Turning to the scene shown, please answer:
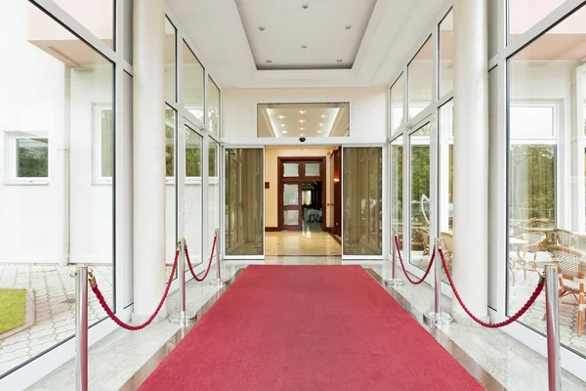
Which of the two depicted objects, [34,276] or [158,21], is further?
[158,21]

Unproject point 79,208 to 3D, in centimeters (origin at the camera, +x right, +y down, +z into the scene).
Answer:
(-212, 13, 315)

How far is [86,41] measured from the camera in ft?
9.57

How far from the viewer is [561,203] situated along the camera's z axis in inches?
105

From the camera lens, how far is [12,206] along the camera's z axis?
7.57 ft

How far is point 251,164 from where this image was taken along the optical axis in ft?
24.3

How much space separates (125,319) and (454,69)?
4.49 m

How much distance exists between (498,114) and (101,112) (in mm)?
4118

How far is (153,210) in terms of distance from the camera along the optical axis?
340 centimetres

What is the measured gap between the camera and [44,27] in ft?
8.29

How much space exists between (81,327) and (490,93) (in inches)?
162

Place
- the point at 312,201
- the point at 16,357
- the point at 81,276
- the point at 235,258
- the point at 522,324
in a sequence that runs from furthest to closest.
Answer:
the point at 312,201
the point at 235,258
the point at 522,324
the point at 16,357
the point at 81,276

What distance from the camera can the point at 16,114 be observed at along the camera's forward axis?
2.32 meters

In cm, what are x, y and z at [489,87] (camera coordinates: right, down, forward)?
(212, -116, 342)

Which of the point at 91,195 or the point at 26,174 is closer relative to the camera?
the point at 26,174

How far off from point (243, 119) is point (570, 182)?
608cm

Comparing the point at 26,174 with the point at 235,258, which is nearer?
the point at 26,174

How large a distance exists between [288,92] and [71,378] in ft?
21.2

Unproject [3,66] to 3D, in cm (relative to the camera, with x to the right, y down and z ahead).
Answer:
(-202, -90, 222)

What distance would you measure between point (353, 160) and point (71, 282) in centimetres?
571

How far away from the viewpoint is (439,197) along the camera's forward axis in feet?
15.1

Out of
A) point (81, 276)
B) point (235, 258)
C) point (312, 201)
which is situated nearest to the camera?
point (81, 276)

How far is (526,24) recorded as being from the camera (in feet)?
9.80
